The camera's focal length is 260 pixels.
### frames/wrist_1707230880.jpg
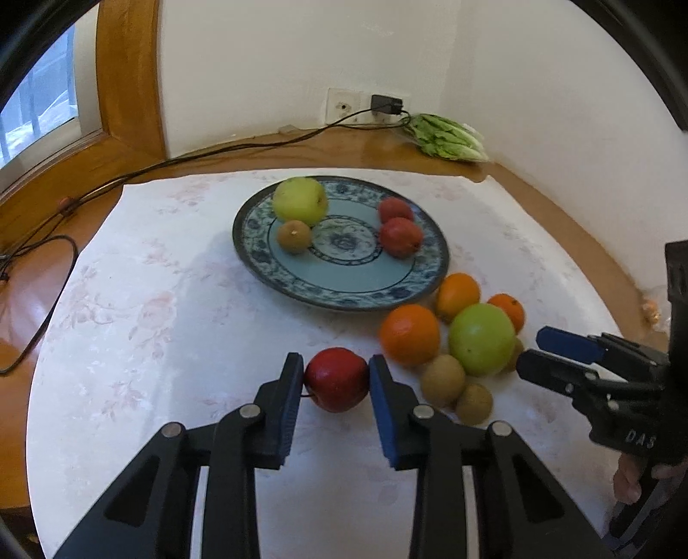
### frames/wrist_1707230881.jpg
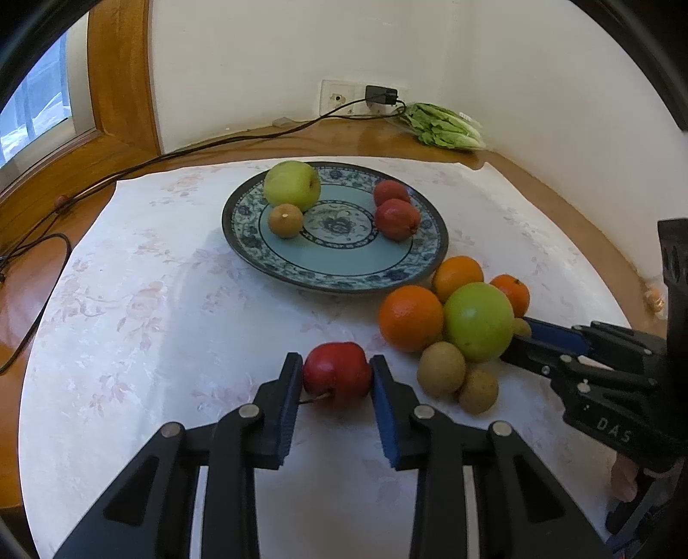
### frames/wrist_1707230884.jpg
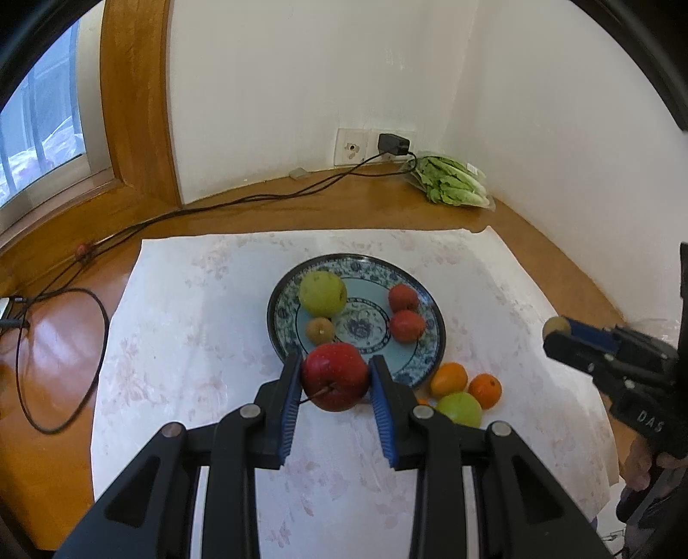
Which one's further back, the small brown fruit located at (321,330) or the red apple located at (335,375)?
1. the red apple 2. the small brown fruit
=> 2
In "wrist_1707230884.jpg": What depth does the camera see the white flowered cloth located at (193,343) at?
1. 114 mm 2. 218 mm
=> 2
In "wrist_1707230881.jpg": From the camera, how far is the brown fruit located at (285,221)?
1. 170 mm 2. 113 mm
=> 1
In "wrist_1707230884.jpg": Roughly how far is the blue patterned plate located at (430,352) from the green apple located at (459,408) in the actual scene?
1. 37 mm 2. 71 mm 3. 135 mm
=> 2
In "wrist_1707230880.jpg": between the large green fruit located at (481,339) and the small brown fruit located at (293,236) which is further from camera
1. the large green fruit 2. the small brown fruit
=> 2
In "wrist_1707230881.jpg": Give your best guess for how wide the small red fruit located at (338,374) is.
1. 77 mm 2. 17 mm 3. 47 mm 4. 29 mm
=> 4
